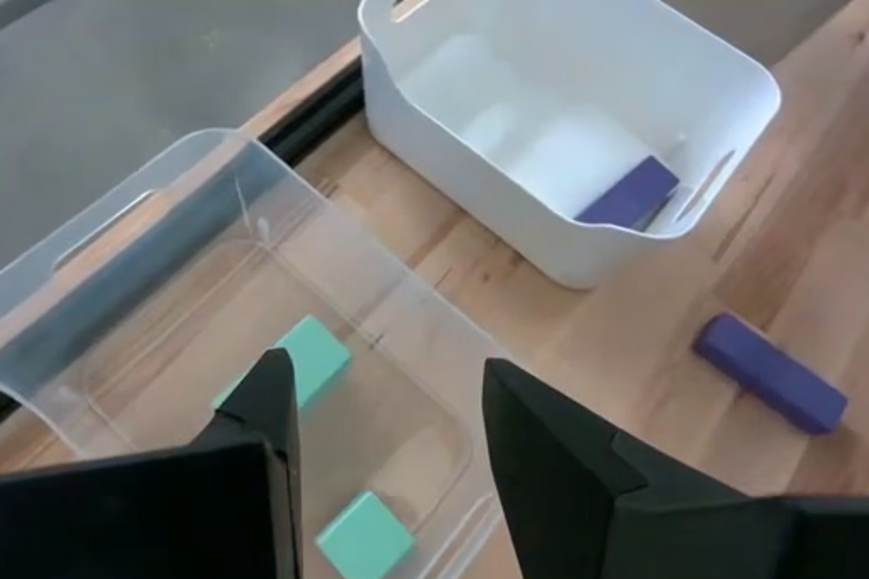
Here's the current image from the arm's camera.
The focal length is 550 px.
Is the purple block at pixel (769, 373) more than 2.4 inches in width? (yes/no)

No.

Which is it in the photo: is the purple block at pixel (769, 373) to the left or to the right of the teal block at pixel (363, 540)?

Right.

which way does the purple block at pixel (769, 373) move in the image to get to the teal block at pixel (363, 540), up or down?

Down.

